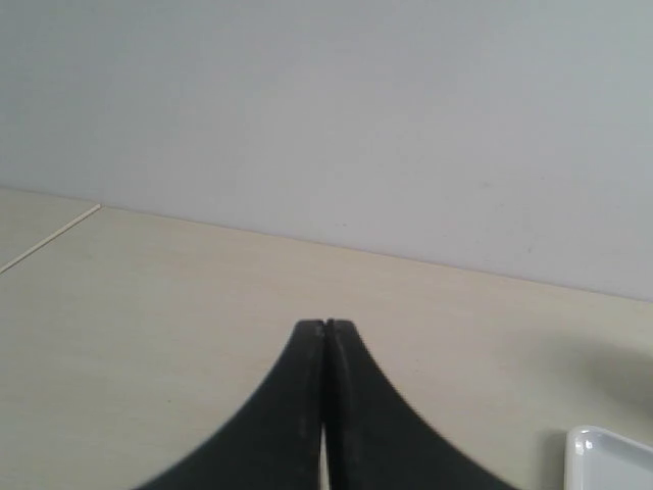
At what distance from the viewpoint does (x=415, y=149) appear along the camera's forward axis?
2.147ft

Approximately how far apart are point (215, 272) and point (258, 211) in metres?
0.137

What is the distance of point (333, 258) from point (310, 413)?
24.26 inches

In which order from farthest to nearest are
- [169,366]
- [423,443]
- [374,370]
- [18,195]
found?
1. [18,195]
2. [169,366]
3. [374,370]
4. [423,443]

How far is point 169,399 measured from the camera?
41.2 centimetres

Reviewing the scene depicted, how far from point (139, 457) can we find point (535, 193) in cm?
54.6

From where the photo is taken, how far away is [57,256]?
1.983ft

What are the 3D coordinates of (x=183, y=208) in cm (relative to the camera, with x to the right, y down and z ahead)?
(-20.7, -2.0, 73.9)

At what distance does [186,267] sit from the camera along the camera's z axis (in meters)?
0.616

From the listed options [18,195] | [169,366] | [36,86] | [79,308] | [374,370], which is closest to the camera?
[374,370]

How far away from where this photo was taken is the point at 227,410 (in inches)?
16.08

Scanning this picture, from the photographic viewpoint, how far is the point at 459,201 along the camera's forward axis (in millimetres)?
679

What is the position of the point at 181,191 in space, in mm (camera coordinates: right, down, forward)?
(-207, -45, 727)

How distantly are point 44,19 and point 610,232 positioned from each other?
0.781m

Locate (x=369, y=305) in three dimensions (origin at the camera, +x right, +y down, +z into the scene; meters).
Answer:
(0.054, 0.098, 0.591)

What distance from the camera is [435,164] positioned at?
2.168 feet

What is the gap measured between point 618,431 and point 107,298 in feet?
1.656

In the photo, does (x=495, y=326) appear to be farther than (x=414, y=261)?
No

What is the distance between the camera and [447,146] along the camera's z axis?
25.50 inches

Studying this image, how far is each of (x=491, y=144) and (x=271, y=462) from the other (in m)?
0.629

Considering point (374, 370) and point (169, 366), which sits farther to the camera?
point (169, 366)

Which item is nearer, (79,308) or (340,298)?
(79,308)

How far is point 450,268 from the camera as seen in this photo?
0.717 m
